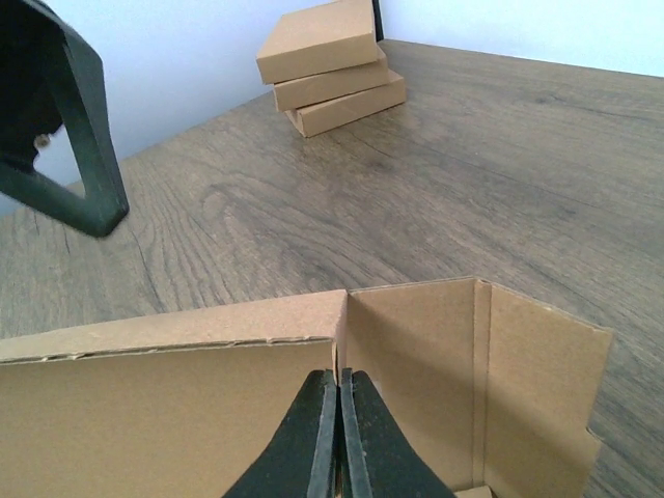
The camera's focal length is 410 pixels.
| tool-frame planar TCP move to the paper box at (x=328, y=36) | 0.4 inches to the left / 3.8 inches up |
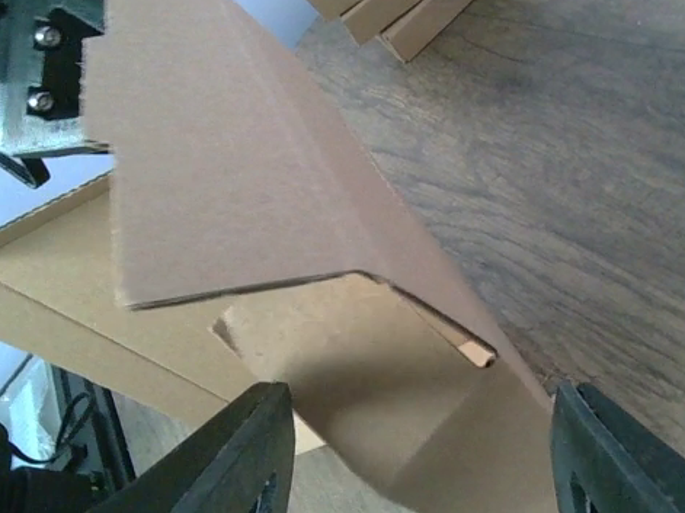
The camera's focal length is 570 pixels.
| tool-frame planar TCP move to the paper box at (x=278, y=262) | 0.8 inches to the left / 1.3 inches up |
